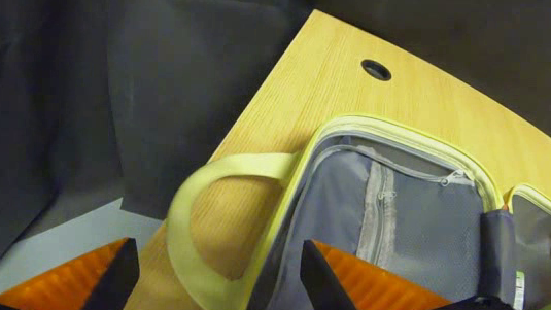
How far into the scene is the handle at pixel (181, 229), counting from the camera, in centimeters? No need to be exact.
Approximately 22 centimeters.
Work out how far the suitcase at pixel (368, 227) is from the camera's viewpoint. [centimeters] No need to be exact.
Maybe 29 centimeters.
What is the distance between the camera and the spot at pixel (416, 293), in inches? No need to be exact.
4 inches, roughly.
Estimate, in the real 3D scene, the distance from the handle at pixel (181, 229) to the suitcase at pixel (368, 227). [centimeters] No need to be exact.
17 centimeters
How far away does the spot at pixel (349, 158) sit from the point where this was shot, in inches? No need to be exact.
13 inches.
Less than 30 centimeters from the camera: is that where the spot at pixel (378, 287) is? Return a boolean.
true
